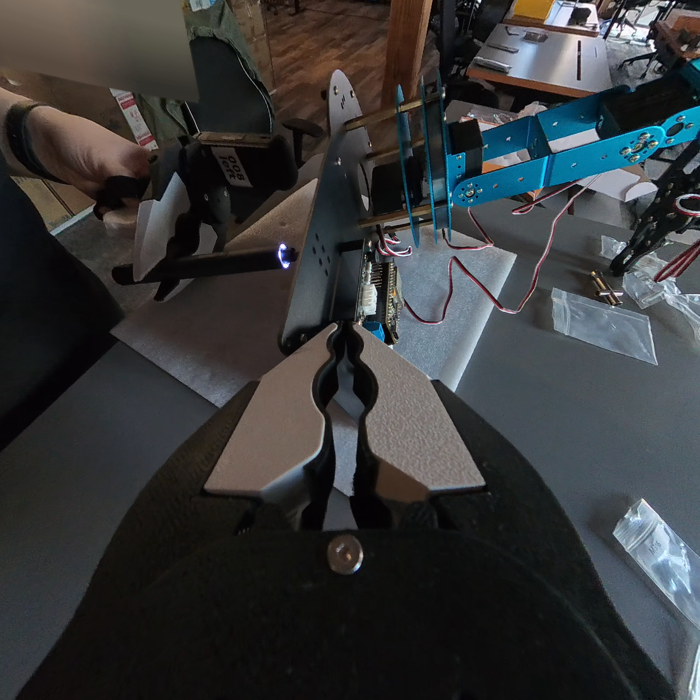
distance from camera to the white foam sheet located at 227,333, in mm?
260
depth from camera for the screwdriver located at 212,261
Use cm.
21.3
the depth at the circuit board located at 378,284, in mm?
178
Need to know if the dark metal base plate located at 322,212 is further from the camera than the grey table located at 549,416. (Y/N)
N
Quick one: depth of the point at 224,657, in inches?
1.6
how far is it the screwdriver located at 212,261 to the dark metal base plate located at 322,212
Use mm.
98
